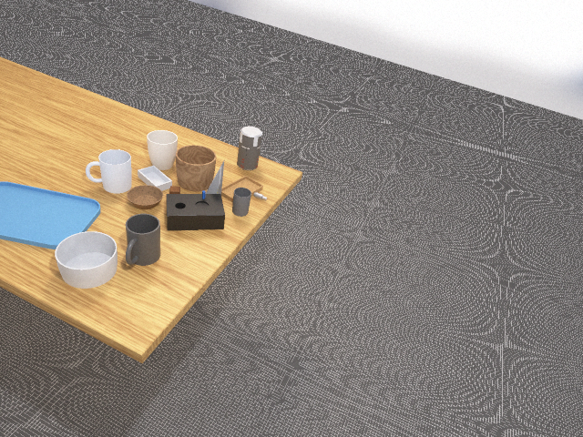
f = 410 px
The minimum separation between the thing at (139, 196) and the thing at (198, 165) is 7.0 cm.
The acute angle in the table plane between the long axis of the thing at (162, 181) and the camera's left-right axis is 44 degrees.
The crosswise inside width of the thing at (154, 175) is 4.3 cm.
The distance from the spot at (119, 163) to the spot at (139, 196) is 11.2 cm.
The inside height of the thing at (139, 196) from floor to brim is 2.2 cm.
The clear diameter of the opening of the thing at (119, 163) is 7.3 cm.
